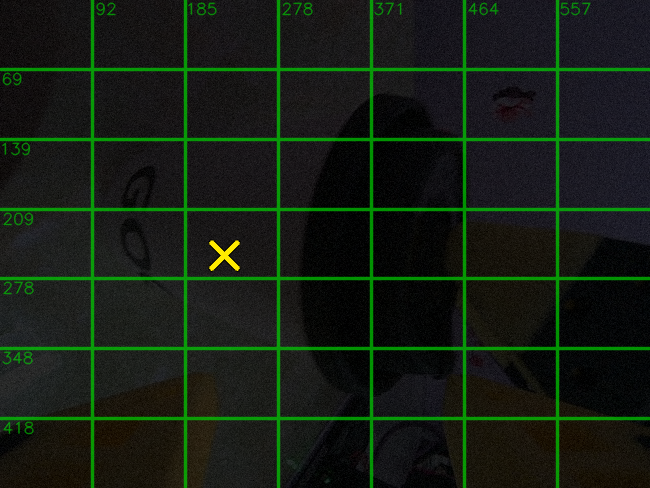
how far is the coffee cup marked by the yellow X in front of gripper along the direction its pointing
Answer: approximately 0.025 metres
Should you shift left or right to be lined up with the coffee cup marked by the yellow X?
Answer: left
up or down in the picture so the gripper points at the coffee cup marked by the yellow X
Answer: up
